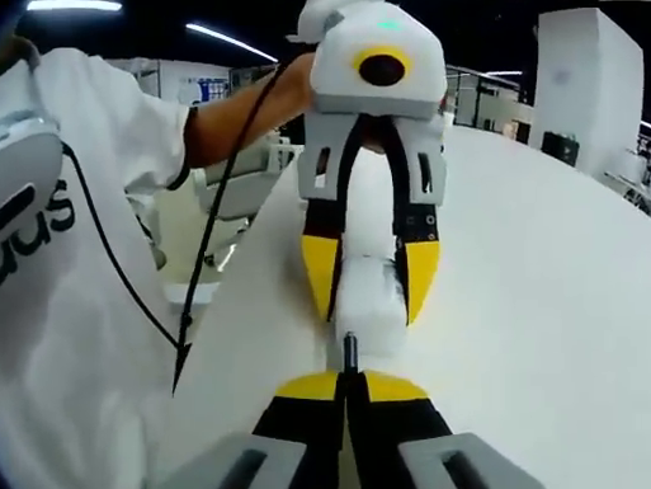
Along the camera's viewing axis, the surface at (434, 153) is 14.2 cm out.
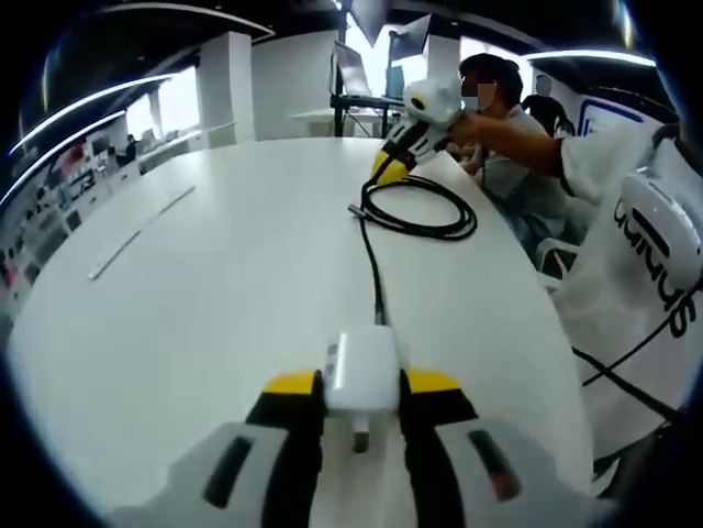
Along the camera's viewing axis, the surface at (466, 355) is 13.8 cm out.
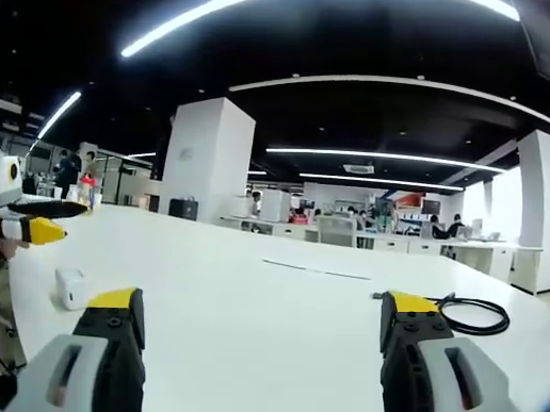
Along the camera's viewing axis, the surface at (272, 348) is 19.5 cm out.
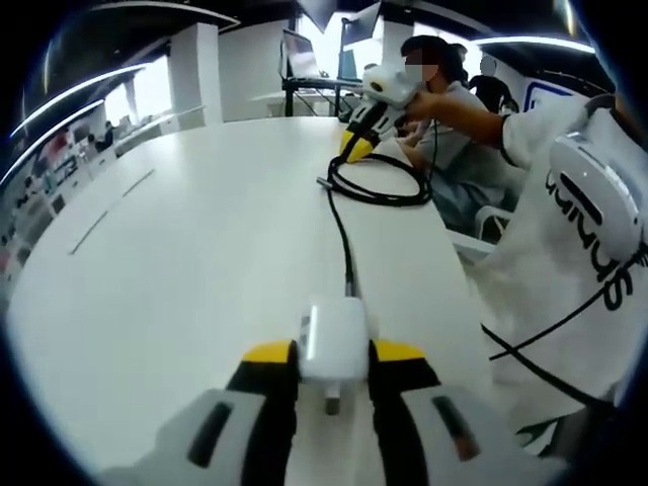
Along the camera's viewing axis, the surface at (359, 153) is 32.1 cm out.
